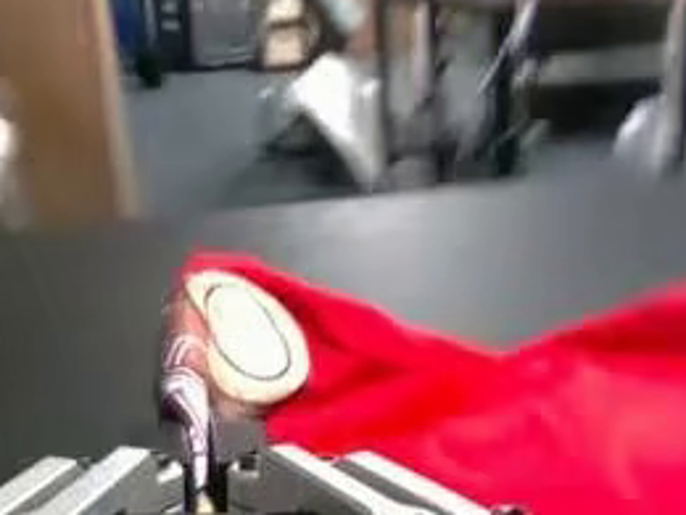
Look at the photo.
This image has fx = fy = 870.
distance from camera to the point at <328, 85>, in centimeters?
The camera is 336.2 centimeters from the point at <328, 85>.
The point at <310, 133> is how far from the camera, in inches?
Maybe 145.9 inches.
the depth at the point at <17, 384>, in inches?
Roughly 14.6 inches from the viewpoint.
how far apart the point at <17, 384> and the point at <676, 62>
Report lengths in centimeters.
They're about 233.2 centimeters apart.
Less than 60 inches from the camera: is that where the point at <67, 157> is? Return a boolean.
True
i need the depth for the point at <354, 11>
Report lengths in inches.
About 149.1 inches from the camera.
